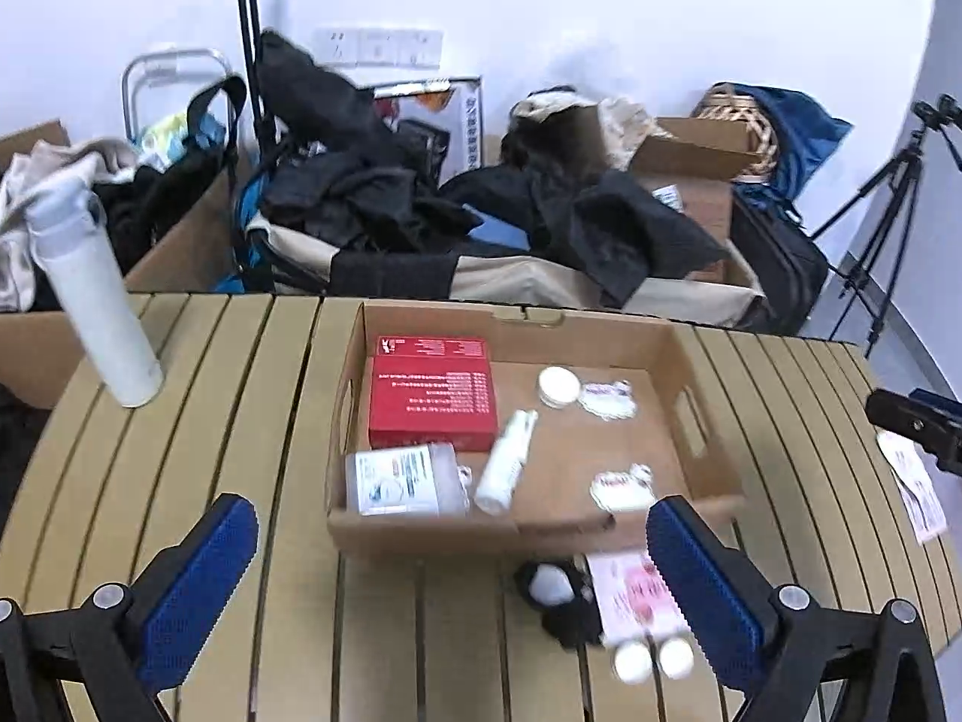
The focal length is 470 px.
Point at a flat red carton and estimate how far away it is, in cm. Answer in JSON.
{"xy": [432, 391], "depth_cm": 38.5}
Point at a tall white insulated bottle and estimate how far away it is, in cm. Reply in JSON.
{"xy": [98, 294], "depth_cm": 29.8}
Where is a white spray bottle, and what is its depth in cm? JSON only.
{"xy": [507, 460], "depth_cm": 35.7}
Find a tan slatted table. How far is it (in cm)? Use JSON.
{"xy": [192, 414], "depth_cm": 39.0}
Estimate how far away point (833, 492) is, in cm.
38.1
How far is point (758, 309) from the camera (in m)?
0.588
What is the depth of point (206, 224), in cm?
67.1
